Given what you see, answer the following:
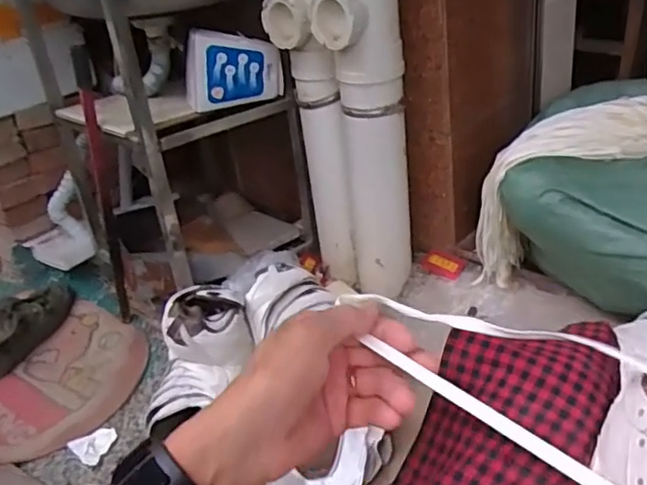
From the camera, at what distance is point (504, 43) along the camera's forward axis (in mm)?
1100

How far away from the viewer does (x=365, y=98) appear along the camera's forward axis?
3.330 feet

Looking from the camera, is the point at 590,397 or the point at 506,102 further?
the point at 506,102

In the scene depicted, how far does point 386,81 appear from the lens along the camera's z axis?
3.289 feet

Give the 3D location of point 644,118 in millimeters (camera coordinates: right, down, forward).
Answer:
(524, -202, 970)

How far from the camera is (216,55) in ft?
3.651

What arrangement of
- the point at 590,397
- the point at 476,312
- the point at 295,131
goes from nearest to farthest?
the point at 590,397 → the point at 476,312 → the point at 295,131

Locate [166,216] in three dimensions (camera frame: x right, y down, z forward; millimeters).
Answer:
(-293, -50, 1170)

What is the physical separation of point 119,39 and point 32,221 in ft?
2.249

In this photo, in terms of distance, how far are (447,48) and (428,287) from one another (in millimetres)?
452

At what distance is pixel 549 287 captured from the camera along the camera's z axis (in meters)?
1.092

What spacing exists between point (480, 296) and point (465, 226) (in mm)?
148

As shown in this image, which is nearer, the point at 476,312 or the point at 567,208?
the point at 567,208

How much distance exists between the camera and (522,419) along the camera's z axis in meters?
0.358

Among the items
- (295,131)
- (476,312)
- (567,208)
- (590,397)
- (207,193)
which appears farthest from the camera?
(207,193)

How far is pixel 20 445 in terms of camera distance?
1099 millimetres

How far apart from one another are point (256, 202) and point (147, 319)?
411mm

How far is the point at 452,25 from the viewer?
3.303ft

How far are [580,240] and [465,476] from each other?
0.613 metres

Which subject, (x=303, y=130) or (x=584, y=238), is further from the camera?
(x=303, y=130)

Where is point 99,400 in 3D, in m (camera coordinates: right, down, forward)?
(-0.410, 0.290, 1.162)

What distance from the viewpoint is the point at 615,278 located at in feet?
3.011

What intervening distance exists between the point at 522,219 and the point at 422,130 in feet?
0.924
